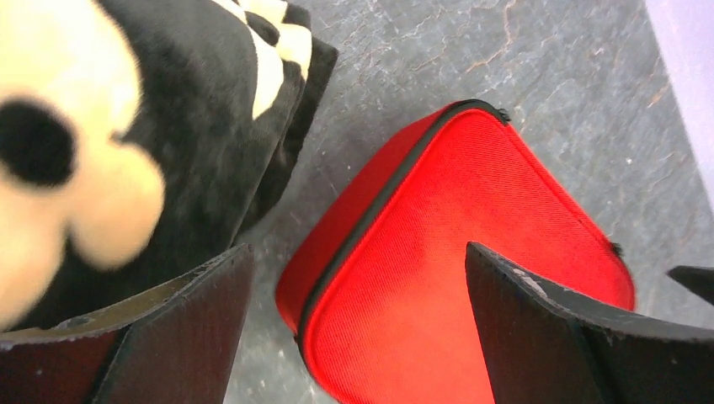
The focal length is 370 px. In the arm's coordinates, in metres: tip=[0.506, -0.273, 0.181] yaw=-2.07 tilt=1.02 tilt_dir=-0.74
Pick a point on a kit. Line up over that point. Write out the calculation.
Kit: pixel (421, 252)
Going straight down, the gripper lands at: (286, 242)
Error right in the image: about 0.070 m
Error up in the image: about -0.005 m
Image right, in the arm's axes = (cos(yaw), sin(yaw)) = (cos(-2.07), sin(-2.07)) = (-0.479, -0.878)
Image up, in the arm's axes = (-sin(yaw), cos(yaw)) = (0.878, -0.479)
Move = error right * image right + error up * image up = 0.070 * (-0.479, -0.878) + (-0.005) * (0.878, -0.479) = (-0.038, -0.059) m
New position = tip + move = (0.506, -0.273) + (-0.038, -0.059) = (0.468, -0.332) m
Distance to move = sqrt((-0.038)^2 + (-0.059)^2) = 0.070 m
Lined up already (within 0.02 m)? 0.070 >= 0.02, so no
